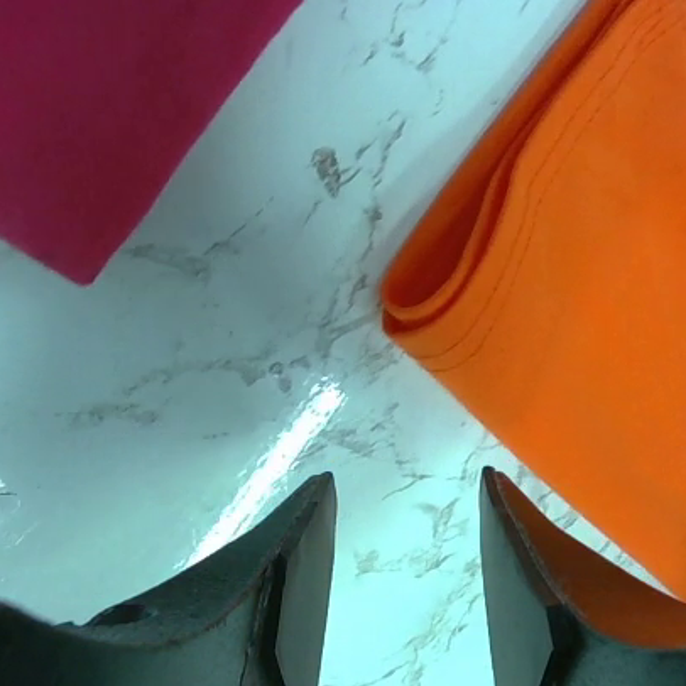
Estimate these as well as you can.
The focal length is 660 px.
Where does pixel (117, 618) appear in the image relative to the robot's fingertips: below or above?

Below

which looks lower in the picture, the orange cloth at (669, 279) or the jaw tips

The jaw tips

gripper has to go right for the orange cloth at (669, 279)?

Yep

